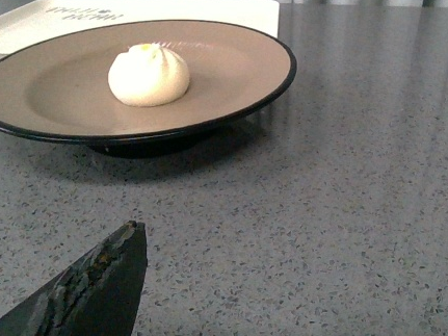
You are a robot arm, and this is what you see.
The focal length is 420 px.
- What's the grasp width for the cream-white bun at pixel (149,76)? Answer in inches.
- 2.3 in
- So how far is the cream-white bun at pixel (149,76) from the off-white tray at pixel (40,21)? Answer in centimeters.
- 38.8 cm
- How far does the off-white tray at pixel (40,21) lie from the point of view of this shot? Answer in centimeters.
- 57.1 cm
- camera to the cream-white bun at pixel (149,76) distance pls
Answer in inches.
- 11.4 in
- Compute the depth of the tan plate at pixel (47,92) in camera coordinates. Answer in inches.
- 12.3 in
